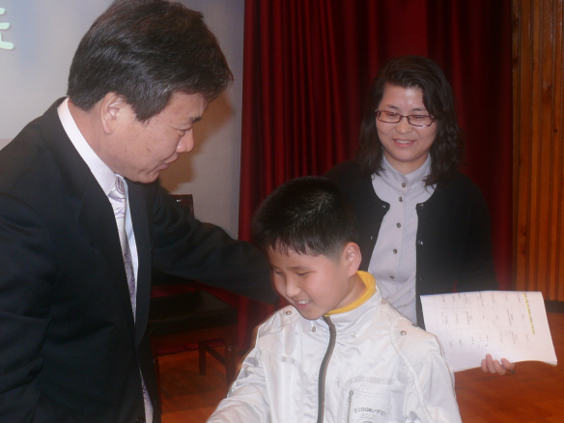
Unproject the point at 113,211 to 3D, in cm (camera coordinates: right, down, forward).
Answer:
(-30, 0, 133)

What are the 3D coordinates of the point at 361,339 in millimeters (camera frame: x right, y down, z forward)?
(148, 239, 1422)

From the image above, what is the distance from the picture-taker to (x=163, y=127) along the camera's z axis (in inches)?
50.7

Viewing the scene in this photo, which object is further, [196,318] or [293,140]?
[293,140]

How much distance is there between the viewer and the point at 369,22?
443cm

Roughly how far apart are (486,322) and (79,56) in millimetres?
1080

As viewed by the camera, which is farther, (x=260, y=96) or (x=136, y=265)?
(x=260, y=96)

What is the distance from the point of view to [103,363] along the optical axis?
130 cm

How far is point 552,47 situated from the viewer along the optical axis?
190 inches

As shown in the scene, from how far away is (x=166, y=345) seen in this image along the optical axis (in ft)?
11.4

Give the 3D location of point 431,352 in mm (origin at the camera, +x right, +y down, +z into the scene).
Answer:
(272, 256, 1394)

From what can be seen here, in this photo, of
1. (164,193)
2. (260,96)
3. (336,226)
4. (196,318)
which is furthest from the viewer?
(260,96)

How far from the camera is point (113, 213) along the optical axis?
1.33 meters

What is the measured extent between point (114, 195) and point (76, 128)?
0.15m

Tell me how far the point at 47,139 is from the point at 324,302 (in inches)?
22.2

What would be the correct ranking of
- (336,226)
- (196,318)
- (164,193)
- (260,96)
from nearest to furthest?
(336,226), (164,193), (196,318), (260,96)

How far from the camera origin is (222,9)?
4.40 m

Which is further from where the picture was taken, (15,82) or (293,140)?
(293,140)

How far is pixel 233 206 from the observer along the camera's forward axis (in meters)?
4.57

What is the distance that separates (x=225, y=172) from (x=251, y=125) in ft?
1.14

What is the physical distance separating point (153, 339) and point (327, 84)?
1833 millimetres

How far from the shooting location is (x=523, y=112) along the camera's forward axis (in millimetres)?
4881

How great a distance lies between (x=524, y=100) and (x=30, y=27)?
9.68 feet
